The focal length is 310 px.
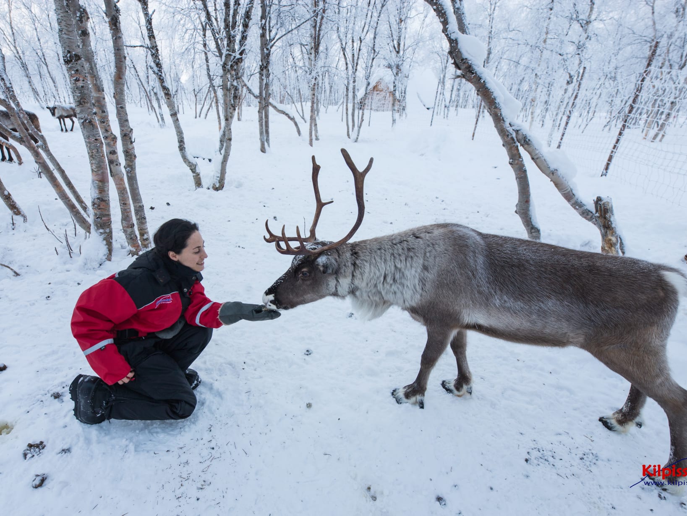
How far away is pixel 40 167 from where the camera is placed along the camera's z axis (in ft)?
14.6

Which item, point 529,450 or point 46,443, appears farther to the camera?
point 529,450

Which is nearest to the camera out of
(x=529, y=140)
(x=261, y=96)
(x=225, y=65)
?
(x=529, y=140)

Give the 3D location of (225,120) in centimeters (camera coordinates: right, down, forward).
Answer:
(-291, -338, 757)

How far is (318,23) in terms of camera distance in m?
12.6

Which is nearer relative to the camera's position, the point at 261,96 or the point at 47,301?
the point at 47,301

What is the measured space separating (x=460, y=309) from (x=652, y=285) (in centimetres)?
127

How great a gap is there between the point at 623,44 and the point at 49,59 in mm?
43396

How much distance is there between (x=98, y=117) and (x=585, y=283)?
5.61 metres

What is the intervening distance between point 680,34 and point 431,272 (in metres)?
25.4

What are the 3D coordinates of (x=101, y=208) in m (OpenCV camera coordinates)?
(-3.35, -0.68, 4.20)

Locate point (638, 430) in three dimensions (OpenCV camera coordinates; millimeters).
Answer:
(2475, 1452, 2693)

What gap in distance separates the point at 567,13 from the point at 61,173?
19.7m

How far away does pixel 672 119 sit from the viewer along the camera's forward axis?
5.95 metres

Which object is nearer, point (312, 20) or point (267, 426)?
point (267, 426)

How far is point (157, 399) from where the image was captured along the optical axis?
7.37 feet

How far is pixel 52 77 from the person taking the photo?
24.1 metres

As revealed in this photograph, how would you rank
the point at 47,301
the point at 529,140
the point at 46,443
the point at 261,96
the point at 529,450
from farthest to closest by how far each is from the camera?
the point at 261,96
the point at 529,140
the point at 47,301
the point at 529,450
the point at 46,443

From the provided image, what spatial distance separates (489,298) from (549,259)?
0.55 metres

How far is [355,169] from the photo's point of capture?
2.99 meters

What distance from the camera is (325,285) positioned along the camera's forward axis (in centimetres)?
294

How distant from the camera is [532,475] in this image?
2335mm

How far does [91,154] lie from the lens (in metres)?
3.99
